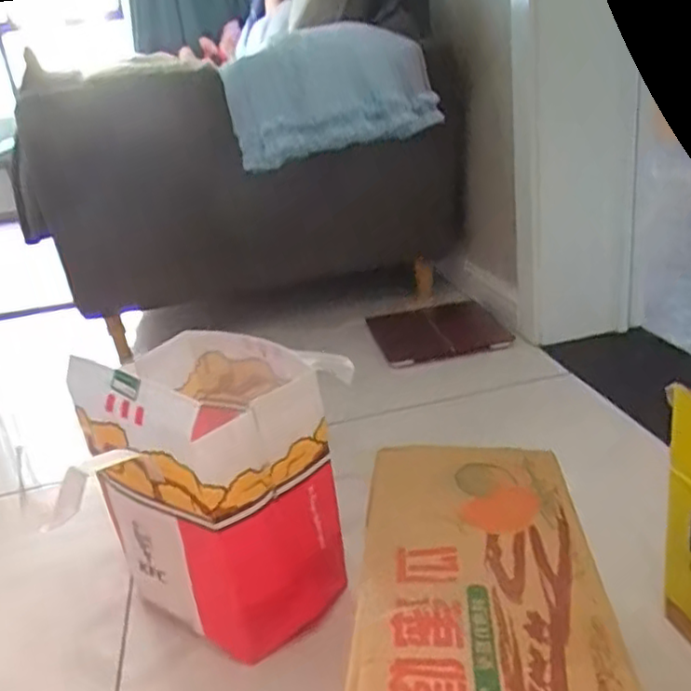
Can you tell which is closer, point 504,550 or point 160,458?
point 504,550

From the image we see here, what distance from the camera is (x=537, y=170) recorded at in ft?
4.145

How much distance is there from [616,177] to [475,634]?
41.41 inches

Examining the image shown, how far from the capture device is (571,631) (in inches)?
18.24

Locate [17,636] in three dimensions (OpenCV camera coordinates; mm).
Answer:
(-694, 616, 1400)

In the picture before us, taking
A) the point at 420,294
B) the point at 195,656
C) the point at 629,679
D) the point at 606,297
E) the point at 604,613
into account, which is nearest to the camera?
the point at 629,679

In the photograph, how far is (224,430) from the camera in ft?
2.116

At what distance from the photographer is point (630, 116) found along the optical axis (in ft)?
3.993

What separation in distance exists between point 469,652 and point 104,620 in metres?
1.182

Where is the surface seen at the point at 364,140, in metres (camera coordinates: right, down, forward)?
(0.039, -0.414, 1.336)

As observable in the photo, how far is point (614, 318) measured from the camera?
136.5cm

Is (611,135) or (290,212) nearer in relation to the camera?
(611,135)

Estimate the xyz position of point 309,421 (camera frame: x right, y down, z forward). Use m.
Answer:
(-0.038, 0.080, 0.699)

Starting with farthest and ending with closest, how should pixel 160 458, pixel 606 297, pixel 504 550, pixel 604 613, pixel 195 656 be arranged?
pixel 606 297, pixel 195 656, pixel 160 458, pixel 504 550, pixel 604 613

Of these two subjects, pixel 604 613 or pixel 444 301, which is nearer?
pixel 604 613

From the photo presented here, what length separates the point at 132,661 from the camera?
761 mm

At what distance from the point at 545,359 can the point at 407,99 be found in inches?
23.07

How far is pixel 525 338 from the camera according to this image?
1.382m

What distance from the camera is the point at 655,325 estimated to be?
1.355m

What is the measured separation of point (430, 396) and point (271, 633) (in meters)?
0.604

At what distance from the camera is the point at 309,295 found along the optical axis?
5.466 feet

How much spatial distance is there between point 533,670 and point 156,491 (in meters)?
0.406

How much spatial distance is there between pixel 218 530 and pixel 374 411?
2.065 feet
